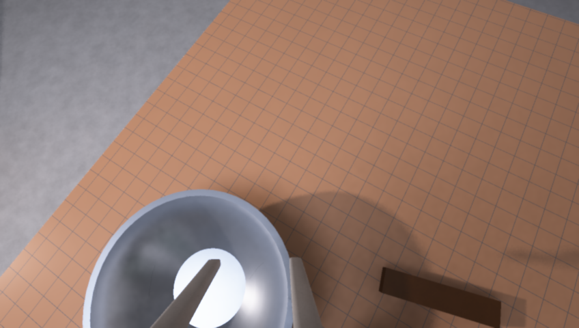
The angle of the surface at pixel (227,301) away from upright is 90 deg.
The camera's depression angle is 71 deg.
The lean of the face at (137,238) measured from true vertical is 33 deg.
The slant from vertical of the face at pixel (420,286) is 90 deg.
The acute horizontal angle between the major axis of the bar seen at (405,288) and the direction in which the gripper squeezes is 17 deg.
